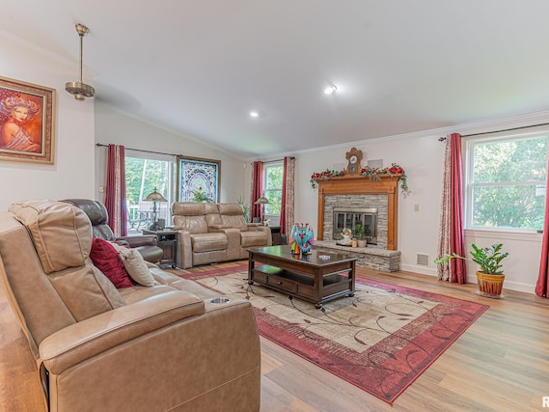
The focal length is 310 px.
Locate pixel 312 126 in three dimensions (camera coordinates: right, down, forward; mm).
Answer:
(674, -1410, 5434)

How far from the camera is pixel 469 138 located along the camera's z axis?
4.41 m

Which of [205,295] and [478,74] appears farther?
[478,74]

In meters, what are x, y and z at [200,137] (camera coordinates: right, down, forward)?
(-1.70, -1.57, 7.05)

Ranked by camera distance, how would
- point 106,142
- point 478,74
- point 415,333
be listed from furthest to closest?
point 106,142, point 478,74, point 415,333

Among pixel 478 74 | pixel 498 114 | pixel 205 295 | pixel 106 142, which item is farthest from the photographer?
pixel 106 142

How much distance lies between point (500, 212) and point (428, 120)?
5.39 feet

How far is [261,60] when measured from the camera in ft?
12.2

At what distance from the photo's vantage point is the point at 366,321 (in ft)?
9.25

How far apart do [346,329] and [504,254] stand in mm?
2603

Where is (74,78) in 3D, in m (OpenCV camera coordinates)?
(-3.04, -1.94, 4.71)

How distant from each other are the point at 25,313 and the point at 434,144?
517 cm

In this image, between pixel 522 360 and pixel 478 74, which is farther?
pixel 478 74

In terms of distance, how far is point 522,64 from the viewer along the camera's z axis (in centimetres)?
301

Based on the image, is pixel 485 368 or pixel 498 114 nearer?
pixel 485 368

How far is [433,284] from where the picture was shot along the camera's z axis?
166 inches

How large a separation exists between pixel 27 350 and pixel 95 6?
334cm

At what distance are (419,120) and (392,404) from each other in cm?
400

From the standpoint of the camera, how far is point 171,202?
694cm

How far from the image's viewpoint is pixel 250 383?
58.6 inches

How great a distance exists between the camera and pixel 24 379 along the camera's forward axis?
1.90 m

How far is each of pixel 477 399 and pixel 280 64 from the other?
3.63 m

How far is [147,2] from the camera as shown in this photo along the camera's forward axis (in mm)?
3072
